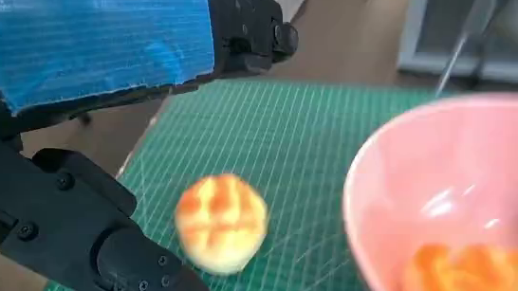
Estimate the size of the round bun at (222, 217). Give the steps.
True size ~ 7.7 cm
Edge pixels: (190, 260), (248, 184)
Size in the image = sqrt((248 - 190)**2 + (260 - 184)**2) = 96 px
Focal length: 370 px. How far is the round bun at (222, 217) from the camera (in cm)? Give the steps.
Depth = focal length * true size / size in the image = 370 * 7.7 / 96 = 29.7 cm
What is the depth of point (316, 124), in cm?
40.7
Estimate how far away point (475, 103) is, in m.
0.258
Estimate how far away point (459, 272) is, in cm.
21.2
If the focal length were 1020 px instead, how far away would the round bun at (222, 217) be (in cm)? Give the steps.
Depth = focal length * true size / size in the image = 1020 * 7.7 / 96 = 81.8 cm
